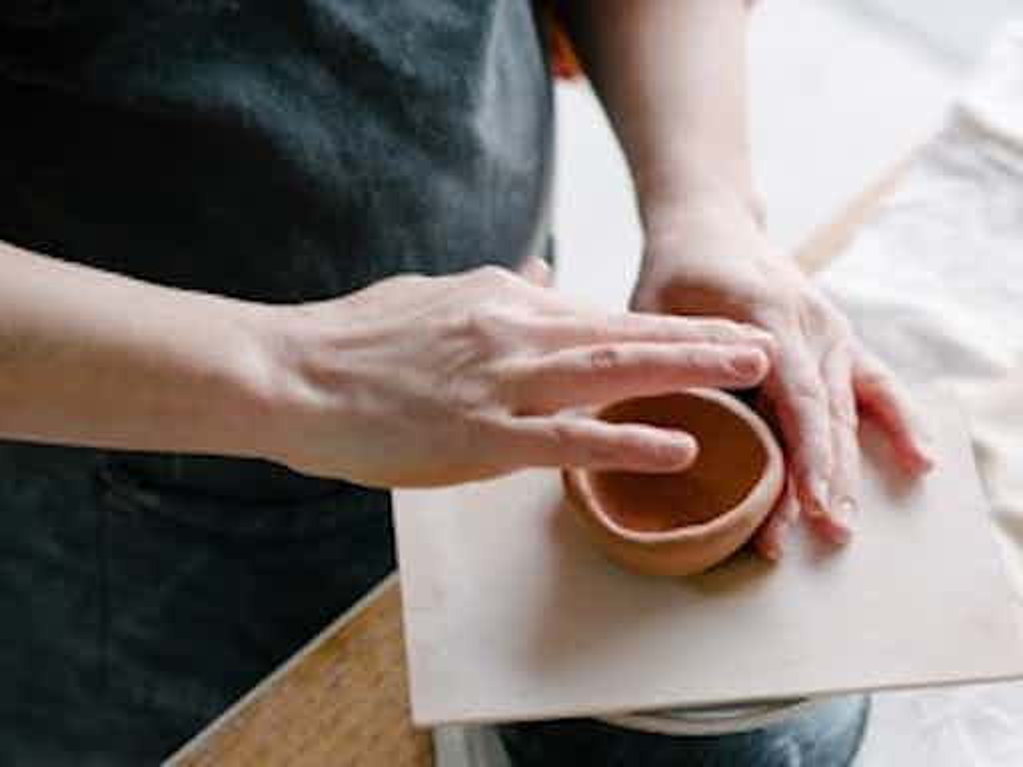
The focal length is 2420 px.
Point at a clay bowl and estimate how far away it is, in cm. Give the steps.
Location: (684, 496)
Endpoints: (596, 542), (770, 432)
Apparent size = √((770 − 596)² + (542 − 432)²) = 206 px
Actual size ≈ 7.3 cm
Distance = focal length × actual size ÷ apparent size = 2420 × 7.3 ÷ 206 = 85.8 cm
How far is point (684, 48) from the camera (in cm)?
102.2
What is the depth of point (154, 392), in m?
0.83
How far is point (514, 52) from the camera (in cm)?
99.3
